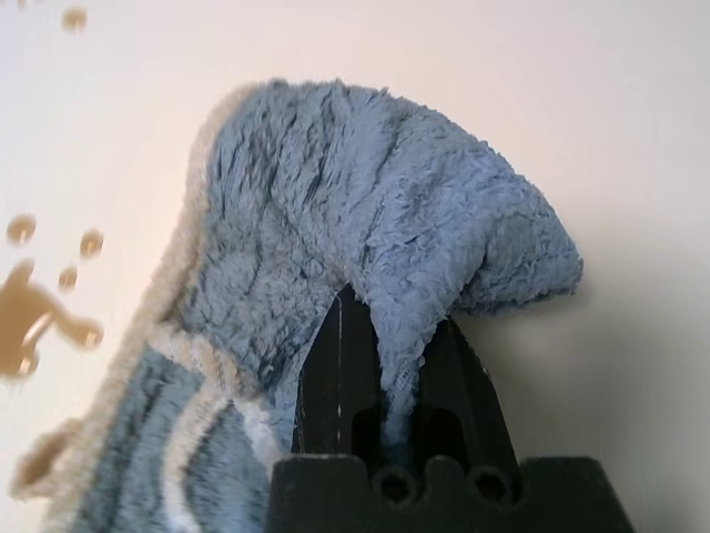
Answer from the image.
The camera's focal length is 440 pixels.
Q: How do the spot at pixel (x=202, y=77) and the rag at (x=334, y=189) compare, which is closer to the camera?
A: rag at (x=334, y=189)
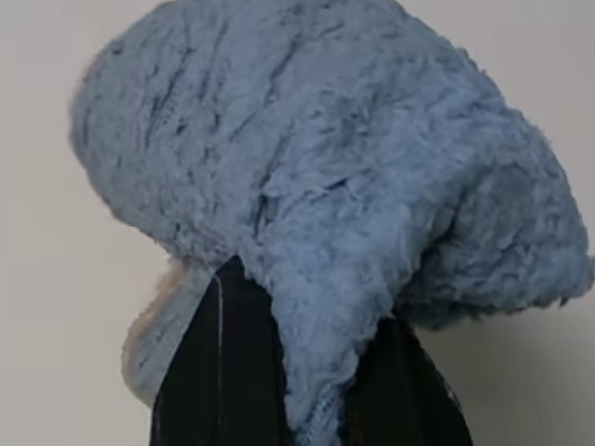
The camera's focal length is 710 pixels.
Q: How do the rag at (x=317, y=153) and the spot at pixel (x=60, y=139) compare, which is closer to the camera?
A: rag at (x=317, y=153)
